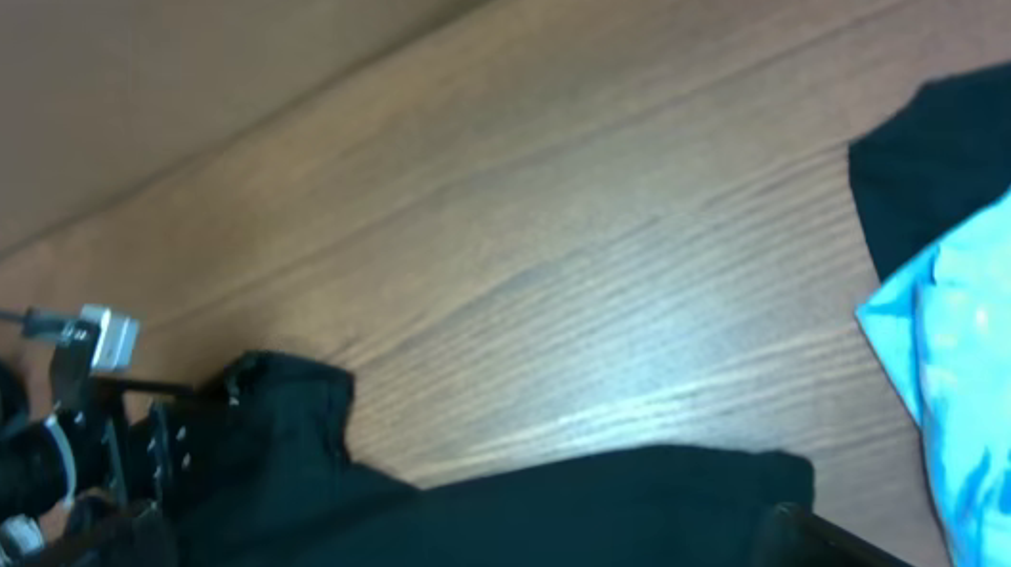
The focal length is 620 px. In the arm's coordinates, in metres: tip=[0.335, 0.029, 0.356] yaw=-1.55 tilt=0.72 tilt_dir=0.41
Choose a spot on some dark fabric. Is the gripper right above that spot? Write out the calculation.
Dark fabric: pixel (576, 556)
Going straight down, the gripper lands at: (630, 470)
Offset right in the picture ≈ -0.040 m
Offset up in the picture ≈ -0.059 m
Picture right, in the arm's axes = (cos(yaw), sin(yaw)) = (cos(-1.55), sin(-1.55)) = (0.021, -1.000)
Picture up, in the arm's axes = (-sin(yaw), cos(yaw)) = (1.000, 0.021)
Move = offset right × picture right + offset up × picture up = -0.040 × (0.021, -1.000) + (-0.059) × (1.000, 0.021) = (-0.060, 0.039) m
New position = tip + move = (0.335, 0.029) + (-0.060, 0.039) = (0.275, 0.068) m
Length of the move = √((-0.060)² + 0.039²) = 0.072 m
Lined up (within 0.02 m)? 0.072 ≥ 0.02, so no
